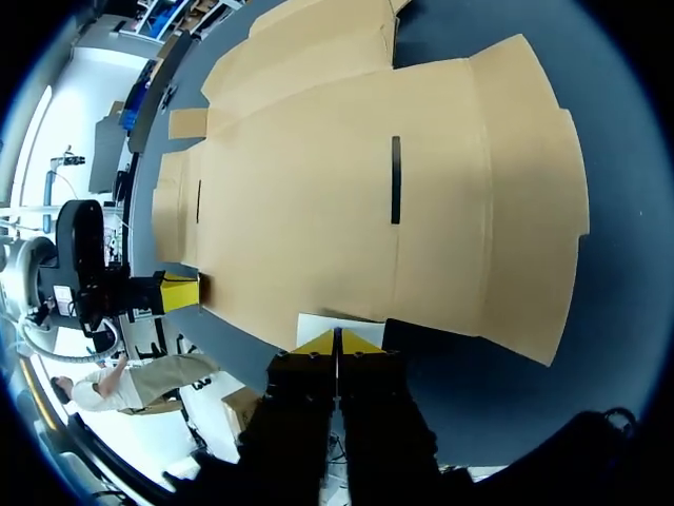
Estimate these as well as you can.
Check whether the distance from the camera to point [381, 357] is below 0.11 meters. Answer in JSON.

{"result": true}

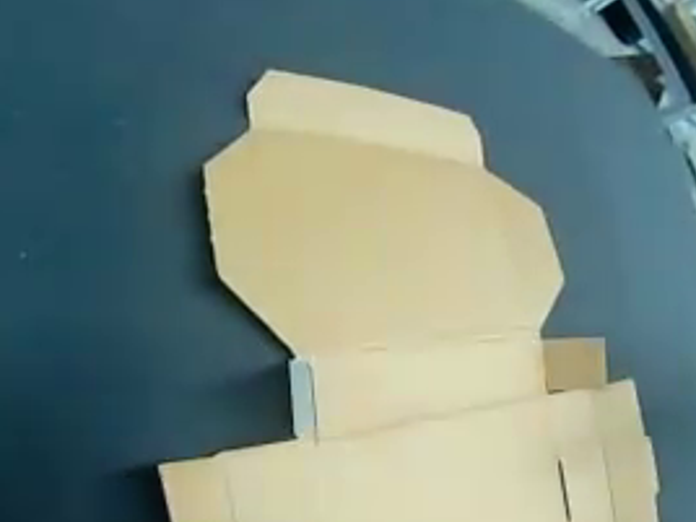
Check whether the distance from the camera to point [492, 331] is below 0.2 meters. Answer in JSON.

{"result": false}

